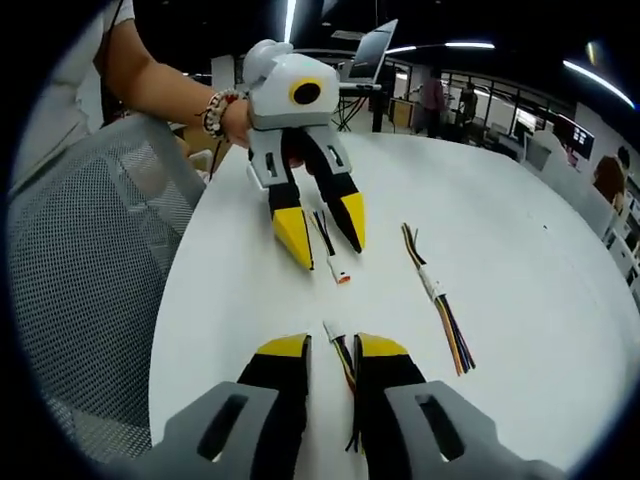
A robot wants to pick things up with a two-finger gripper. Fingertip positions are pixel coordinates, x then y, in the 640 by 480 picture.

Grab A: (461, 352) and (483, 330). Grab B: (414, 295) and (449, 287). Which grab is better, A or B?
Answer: B

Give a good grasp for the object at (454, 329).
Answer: [[417, 296], [448, 288]]

